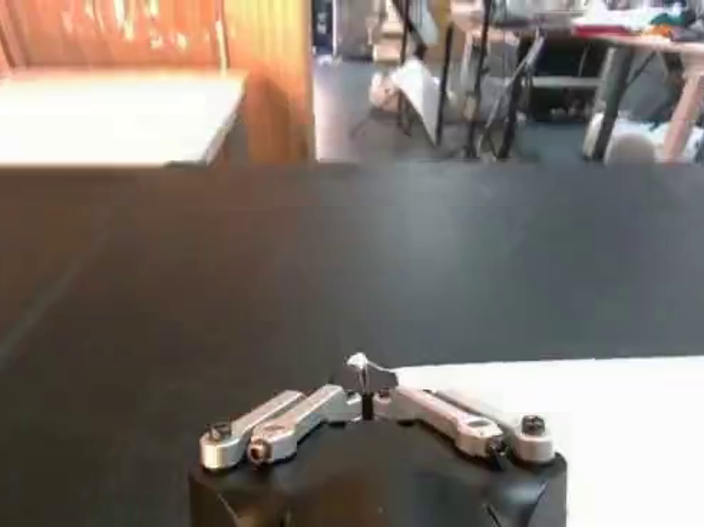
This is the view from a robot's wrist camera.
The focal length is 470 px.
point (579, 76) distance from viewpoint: 392 centimeters.
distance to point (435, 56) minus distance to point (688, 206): 360 centimeters.
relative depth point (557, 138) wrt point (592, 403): 330 centimeters.
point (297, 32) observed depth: 86 centimeters.
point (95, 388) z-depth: 24 centimeters.
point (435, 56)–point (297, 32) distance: 353 centimeters.
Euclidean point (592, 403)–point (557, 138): 372 centimeters.
